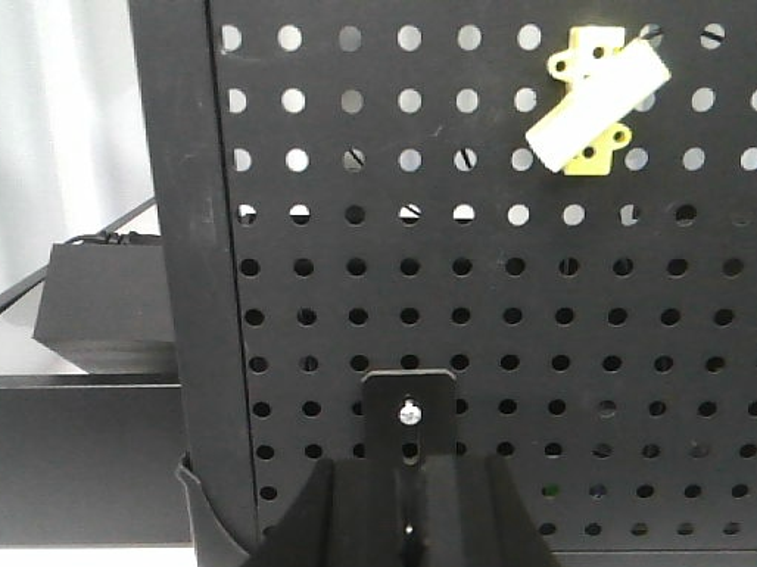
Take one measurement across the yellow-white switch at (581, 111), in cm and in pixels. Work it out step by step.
Real span ≈ 3.6 cm
Edges: (545, 167), (626, 42)
Span in the image = √((626 − 545)² + (167 − 42)²) = 149 px
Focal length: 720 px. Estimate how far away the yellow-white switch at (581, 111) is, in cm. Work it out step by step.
Distance = focal length × real span / span in the image = 720 × 3.6 / 149 = 17.4 cm
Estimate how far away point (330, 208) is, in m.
0.21
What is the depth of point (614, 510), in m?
0.24
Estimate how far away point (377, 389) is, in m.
0.23
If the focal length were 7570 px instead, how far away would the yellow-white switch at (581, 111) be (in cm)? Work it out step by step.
Distance = focal length × real span / span in the image = 7570 × 3.6 / 149 = 182.9 cm
